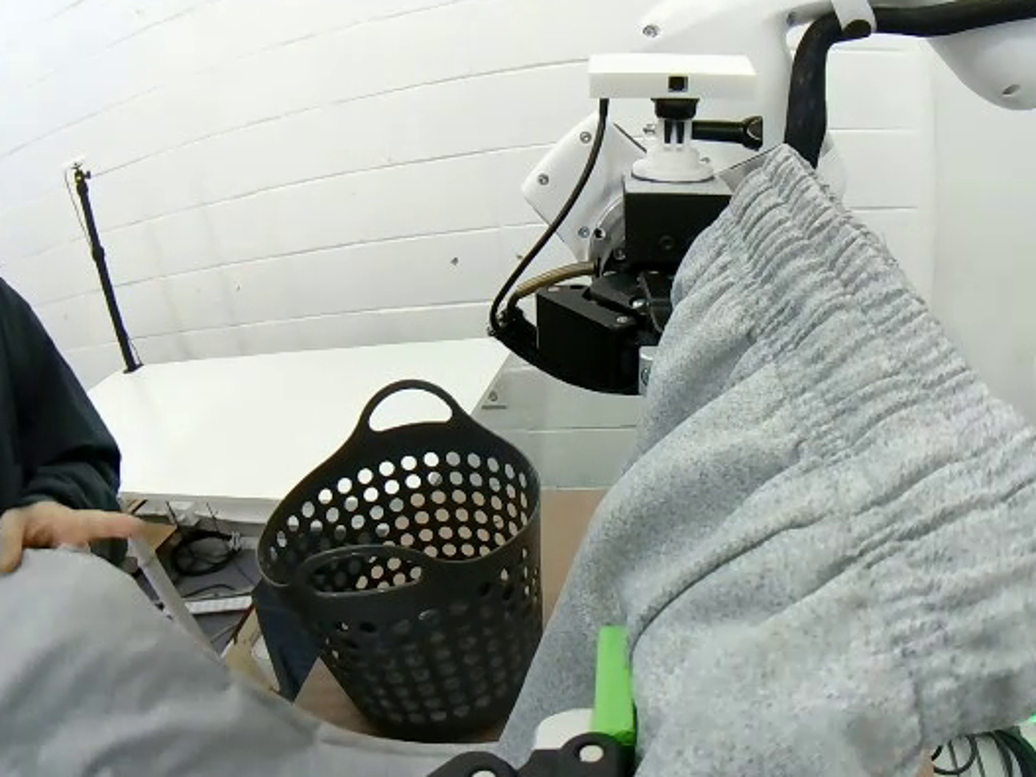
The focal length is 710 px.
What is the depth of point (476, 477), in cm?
67.1
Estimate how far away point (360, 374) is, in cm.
132.5
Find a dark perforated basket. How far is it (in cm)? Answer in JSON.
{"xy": [435, 638], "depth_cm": 50.2}
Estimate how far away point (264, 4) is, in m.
1.464
